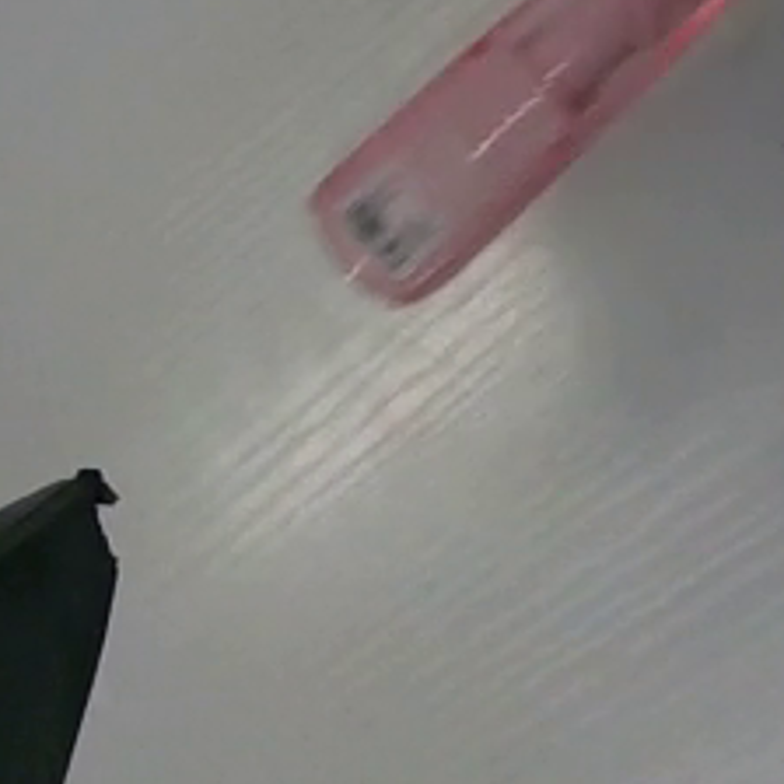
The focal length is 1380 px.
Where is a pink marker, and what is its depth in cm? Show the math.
Position in the image: (495, 127)
Opposite edges: (491, 32), (591, 139)
Apparent size = √((591 − 491)² + (139 − 32)²) = 146 px
Real size ≈ 2.4 cm
Distance from the camera = focal length × real size / apparent size = 1380 × 2.4 / 146 = 22.7 cm
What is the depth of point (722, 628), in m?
0.25
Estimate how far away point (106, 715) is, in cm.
28.6
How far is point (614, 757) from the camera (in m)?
0.26
